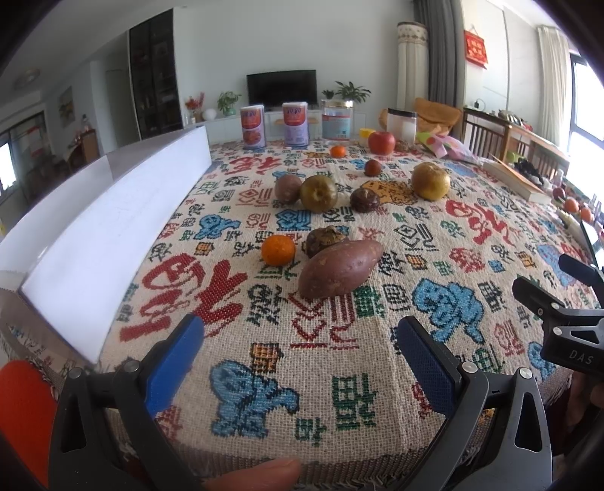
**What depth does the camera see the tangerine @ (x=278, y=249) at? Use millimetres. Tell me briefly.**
The depth of the tangerine @ (x=278, y=249) is 213 mm.

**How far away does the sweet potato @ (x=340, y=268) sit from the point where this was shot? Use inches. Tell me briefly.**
The distance from the camera to the sweet potato @ (x=340, y=268) is 7 in.

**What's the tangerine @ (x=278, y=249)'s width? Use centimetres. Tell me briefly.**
The breadth of the tangerine @ (x=278, y=249) is about 3 cm.

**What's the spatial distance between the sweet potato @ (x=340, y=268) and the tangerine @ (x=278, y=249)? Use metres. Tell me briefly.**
The straight-line distance between the sweet potato @ (x=340, y=268) and the tangerine @ (x=278, y=249) is 0.07 m.

